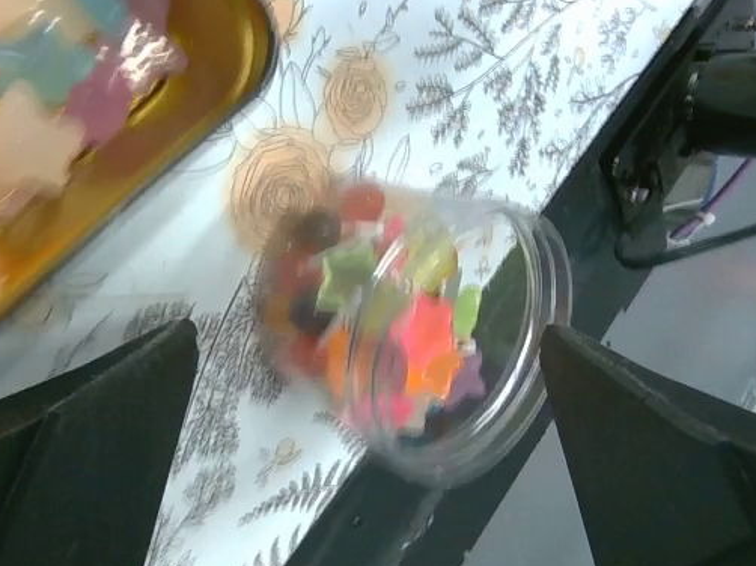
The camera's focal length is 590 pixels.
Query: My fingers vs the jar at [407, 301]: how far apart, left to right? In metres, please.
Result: right 0.011
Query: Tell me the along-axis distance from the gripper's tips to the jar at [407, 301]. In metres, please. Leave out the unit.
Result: 0.018
